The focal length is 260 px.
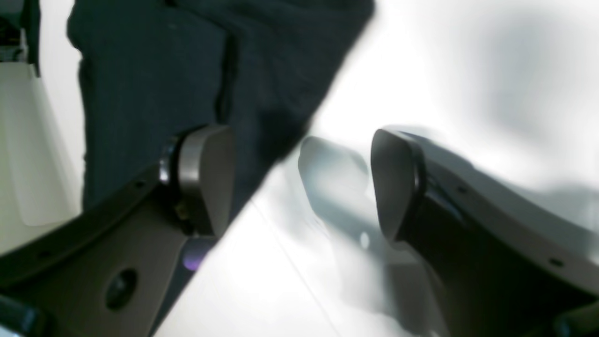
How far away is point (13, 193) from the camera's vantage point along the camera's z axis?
61.8cm

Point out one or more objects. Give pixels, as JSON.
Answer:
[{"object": "cloth", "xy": [154, 70]}]

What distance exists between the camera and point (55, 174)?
680 millimetres

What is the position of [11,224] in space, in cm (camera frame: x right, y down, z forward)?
(-66.8, 13.0, 58.2)

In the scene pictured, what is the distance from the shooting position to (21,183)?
63.7cm

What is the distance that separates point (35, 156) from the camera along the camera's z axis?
684 millimetres

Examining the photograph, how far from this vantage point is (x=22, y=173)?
2.130 ft

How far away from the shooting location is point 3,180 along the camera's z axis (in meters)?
0.621

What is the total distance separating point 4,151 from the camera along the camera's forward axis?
2.155 feet

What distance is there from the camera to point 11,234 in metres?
0.572

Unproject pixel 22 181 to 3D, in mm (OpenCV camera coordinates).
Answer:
(-704, 33, 639)
